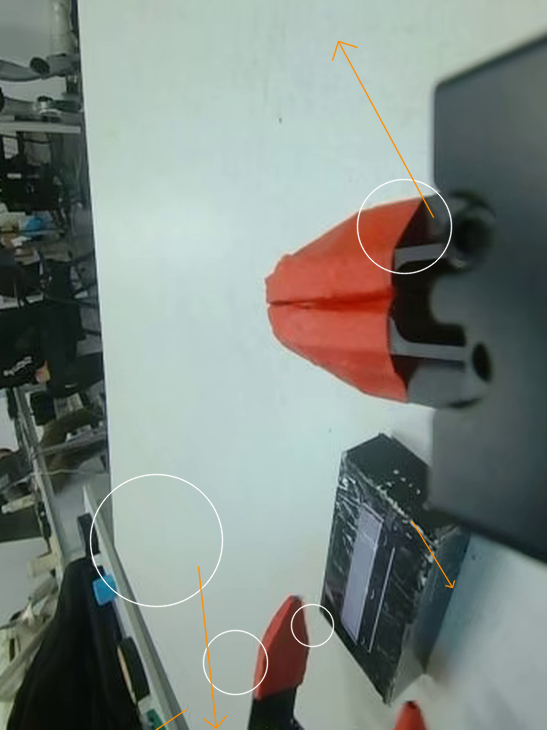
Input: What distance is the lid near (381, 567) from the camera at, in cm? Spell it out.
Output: twenty-one centimetres
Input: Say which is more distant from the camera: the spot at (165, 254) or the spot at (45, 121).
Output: the spot at (45, 121)
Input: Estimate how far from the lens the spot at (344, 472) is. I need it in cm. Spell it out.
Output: twenty-one centimetres
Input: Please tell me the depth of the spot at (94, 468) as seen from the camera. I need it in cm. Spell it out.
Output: three hundred forty-five centimetres
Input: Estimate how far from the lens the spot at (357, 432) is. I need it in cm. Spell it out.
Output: twenty-four centimetres
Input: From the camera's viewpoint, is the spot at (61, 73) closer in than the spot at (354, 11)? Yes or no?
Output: no
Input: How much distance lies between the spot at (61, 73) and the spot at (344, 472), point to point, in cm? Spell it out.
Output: three hundred twenty-four centimetres
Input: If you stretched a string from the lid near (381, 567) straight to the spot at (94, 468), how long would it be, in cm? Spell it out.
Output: three hundred fifty-two centimetres
